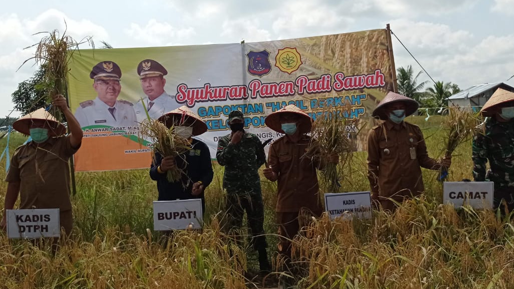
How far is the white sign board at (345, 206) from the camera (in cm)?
343.4
